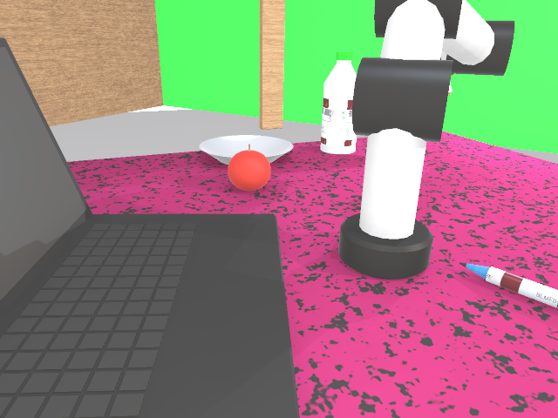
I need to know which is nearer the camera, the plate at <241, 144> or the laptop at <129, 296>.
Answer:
The laptop
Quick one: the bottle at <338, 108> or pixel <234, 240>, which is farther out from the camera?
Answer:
The bottle at <338, 108>
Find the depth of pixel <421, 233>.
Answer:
41.9 centimetres
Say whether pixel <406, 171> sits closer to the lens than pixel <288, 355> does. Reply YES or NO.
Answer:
NO
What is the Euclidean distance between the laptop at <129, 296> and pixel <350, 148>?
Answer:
57.2 centimetres
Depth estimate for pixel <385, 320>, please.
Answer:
34.8 centimetres
